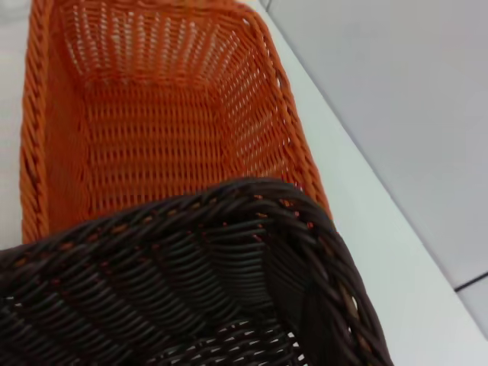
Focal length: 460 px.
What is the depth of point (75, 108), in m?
0.409
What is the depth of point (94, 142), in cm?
40.1
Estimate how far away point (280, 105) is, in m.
0.395
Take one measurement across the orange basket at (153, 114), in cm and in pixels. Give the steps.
Real size: about 21.2 cm
Edge pixels: (22, 122), (293, 97)
Size in pixels = sqrt((293 - 22)^2 + (122 - 97)^2) = 272 px
